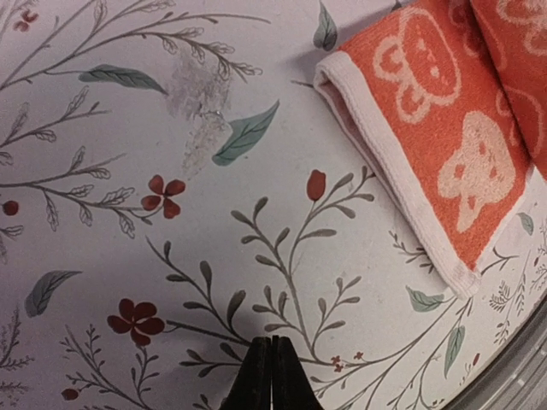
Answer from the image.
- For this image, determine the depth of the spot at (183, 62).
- The spot at (183, 62) sits about 9.4 centimeters away.
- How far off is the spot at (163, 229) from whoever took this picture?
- Estimated at 9.3 centimeters.
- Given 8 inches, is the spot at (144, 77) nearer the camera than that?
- yes
